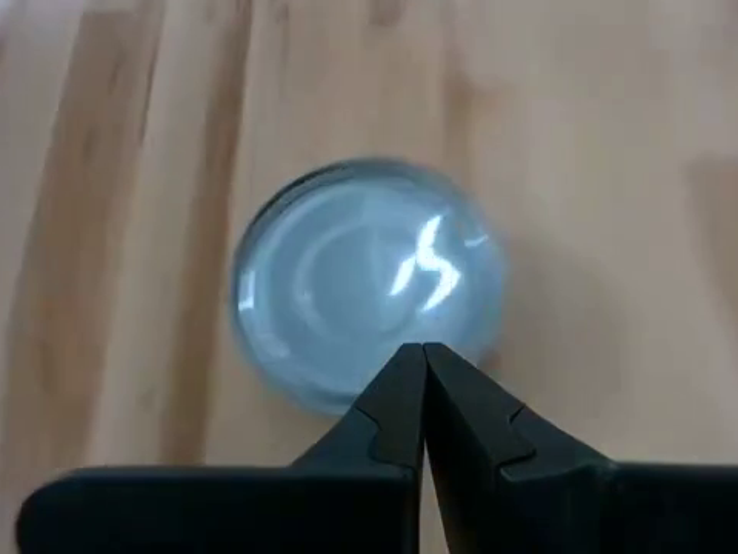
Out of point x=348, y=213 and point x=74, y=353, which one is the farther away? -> Point x=74, y=353
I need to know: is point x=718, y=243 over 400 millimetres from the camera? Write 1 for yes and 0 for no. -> 0
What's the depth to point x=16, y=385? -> 192 millimetres
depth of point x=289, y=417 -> 179 millimetres
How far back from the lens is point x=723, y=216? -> 187 millimetres
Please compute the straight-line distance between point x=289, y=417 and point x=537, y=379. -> 89 millimetres
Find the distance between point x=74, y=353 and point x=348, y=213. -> 122 millimetres
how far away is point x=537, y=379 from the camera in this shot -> 174 millimetres
